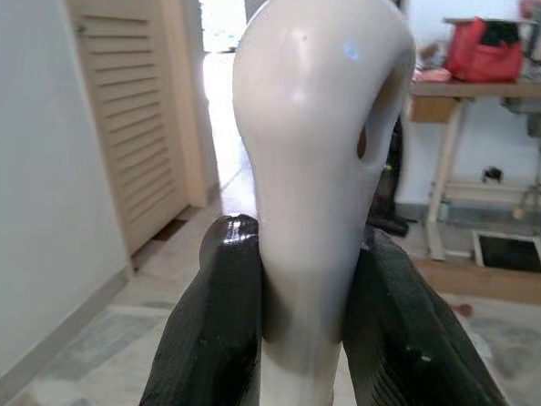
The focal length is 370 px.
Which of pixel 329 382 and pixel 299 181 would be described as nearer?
pixel 299 181

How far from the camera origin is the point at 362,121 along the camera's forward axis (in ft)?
0.203

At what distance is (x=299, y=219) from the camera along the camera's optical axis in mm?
65

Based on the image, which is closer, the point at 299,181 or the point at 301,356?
the point at 299,181

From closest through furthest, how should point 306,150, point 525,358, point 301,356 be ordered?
1. point 306,150
2. point 301,356
3. point 525,358

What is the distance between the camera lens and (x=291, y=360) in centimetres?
8.5

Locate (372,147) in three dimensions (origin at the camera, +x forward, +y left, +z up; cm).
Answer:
(6.7, -1.9, 1.0)

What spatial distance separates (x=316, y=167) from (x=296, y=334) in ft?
0.128

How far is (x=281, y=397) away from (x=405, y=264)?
0.048 meters

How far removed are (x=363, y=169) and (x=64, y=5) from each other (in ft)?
4.167

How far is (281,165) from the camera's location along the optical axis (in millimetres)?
62

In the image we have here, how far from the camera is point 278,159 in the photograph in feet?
0.204

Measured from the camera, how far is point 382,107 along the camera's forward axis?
0.067 meters

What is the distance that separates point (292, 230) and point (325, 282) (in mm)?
14

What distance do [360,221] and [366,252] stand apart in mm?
12

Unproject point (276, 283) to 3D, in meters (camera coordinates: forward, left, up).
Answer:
(0.074, -0.001, -0.016)

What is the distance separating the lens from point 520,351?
1.020m

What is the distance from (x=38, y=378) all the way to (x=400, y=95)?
4.127 ft

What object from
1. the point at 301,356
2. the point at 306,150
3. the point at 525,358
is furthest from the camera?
the point at 525,358

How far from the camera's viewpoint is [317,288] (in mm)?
72

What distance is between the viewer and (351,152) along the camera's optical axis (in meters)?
0.062

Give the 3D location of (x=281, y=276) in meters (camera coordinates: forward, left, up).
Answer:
(0.072, -0.002, -0.014)

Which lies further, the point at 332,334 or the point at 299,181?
the point at 332,334
